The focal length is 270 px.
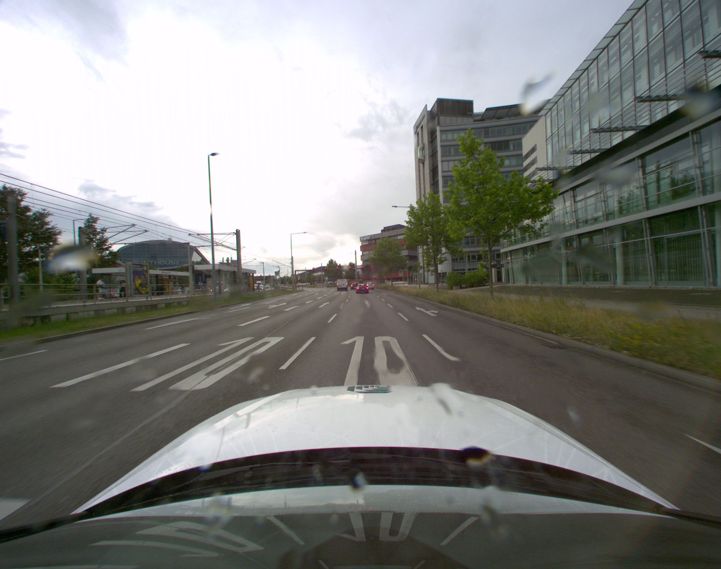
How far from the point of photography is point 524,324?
8.59 meters

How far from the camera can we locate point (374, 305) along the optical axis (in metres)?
19.2

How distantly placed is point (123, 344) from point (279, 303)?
1578 centimetres

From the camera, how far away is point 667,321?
623cm

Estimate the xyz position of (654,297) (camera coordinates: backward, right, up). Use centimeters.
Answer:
(-1175, 1258, -64)

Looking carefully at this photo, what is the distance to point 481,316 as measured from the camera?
11.7 metres

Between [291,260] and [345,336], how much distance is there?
46.6 metres

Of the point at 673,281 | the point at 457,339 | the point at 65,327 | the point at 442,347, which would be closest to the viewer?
the point at 442,347

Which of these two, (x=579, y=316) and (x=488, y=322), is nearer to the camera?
(x=579, y=316)

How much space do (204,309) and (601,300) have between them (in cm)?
2198

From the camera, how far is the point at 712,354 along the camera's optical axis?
4192 millimetres

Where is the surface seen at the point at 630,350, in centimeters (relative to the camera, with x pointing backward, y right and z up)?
(-522, 513, -129)

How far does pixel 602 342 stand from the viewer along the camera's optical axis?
5.85m

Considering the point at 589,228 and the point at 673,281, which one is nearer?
the point at 673,281

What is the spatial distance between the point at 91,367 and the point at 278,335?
4040 millimetres

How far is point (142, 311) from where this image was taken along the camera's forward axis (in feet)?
48.0

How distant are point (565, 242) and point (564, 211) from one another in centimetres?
260

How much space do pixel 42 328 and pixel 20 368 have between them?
6.02 m

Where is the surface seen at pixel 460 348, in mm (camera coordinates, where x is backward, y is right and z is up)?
(-6433, 2272, -1545)

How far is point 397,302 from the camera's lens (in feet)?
69.4

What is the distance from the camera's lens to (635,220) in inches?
628

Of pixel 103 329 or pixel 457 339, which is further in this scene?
pixel 103 329

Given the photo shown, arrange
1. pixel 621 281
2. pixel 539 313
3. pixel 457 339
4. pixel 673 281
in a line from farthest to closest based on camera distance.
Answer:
pixel 621 281
pixel 673 281
pixel 539 313
pixel 457 339
